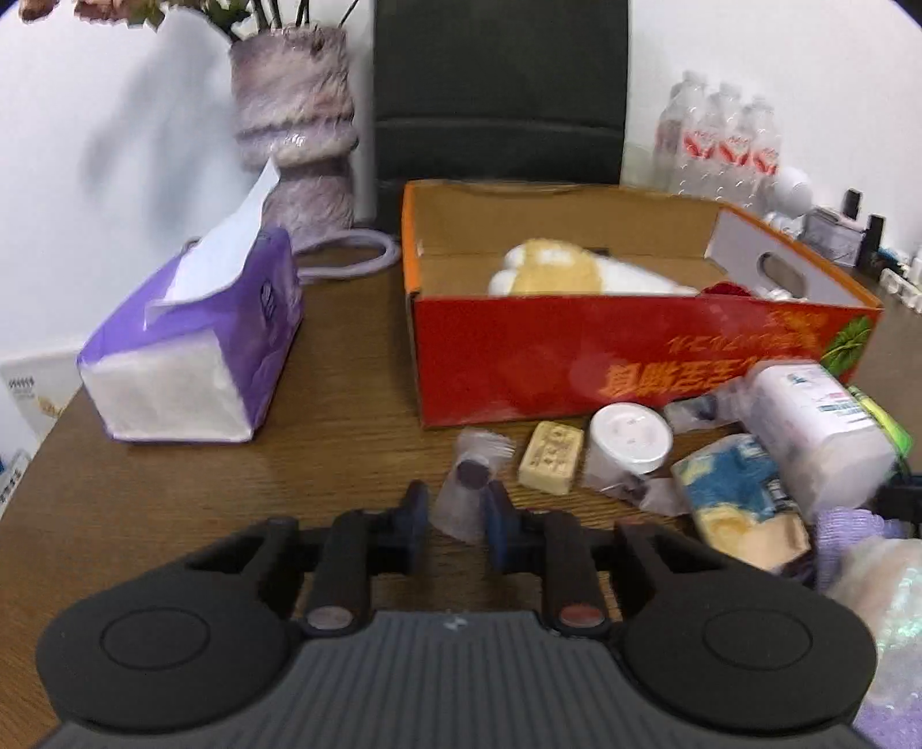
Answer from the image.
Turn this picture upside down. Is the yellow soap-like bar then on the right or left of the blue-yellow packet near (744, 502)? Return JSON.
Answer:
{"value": "right"}
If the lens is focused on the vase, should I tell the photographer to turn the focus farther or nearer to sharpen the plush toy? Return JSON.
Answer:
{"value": "nearer"}
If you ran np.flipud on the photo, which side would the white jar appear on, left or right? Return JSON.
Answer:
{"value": "right"}
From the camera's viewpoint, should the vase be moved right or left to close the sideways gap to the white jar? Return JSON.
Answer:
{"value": "right"}
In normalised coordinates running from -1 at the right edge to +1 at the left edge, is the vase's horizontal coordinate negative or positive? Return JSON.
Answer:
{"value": "positive"}
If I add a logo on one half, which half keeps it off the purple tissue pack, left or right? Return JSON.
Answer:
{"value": "right"}
